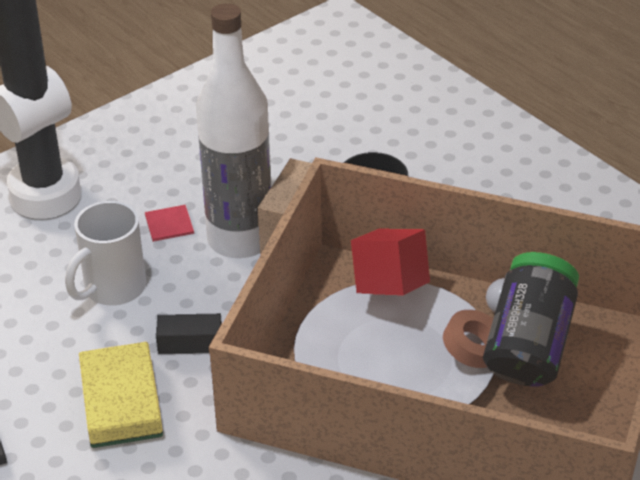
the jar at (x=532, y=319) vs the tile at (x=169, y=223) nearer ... the jar
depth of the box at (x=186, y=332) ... 1.56 meters
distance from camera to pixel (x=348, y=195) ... 1.63 meters
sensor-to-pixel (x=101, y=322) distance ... 1.61 meters
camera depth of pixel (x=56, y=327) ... 1.61 meters
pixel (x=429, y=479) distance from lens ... 1.43 meters
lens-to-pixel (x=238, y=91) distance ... 1.55 meters
